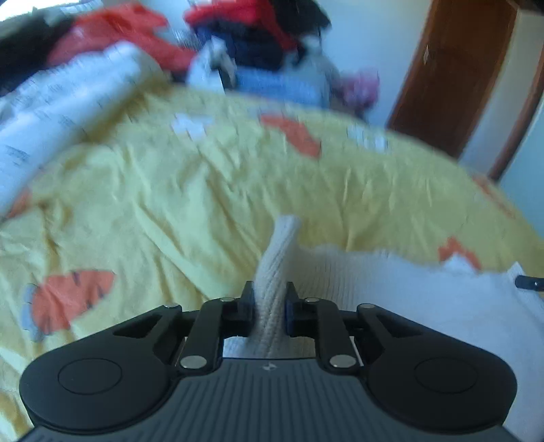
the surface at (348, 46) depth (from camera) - 160 cm.
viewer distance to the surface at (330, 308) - 9 cm.
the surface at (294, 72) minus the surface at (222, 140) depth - 109 cm.
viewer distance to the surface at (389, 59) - 160 cm.
